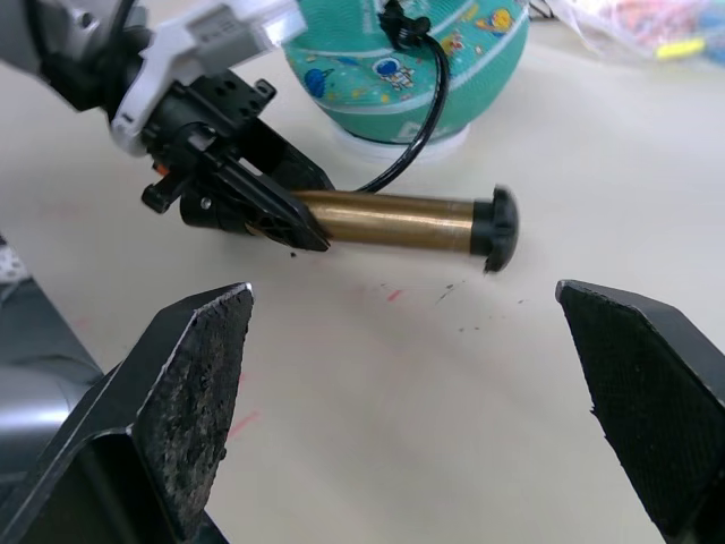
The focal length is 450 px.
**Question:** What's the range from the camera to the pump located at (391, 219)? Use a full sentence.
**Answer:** The distance from the camera to the pump located at (391, 219) is 23.5 cm.

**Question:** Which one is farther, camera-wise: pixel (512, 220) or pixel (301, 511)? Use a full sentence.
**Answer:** Comparing pixel (301, 511) and pixel (512, 220), the more distant object is pixel (512, 220).

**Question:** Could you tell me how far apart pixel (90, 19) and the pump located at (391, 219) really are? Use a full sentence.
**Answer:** The 3D distance between pixel (90, 19) and the pump located at (391, 219) comes to 16.5 cm.

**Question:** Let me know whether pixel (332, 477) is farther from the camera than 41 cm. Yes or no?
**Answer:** No.

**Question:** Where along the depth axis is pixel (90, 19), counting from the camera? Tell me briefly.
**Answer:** The photo places pixel (90, 19) at a depth of 19.3 cm.

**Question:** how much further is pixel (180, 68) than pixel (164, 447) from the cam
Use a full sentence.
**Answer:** Pixel (180, 68) is farther from the camera than pixel (164, 447) by 12.9 cm.

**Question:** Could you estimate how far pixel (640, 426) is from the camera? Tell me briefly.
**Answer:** From the lens, pixel (640, 426) is about 7.3 cm away.

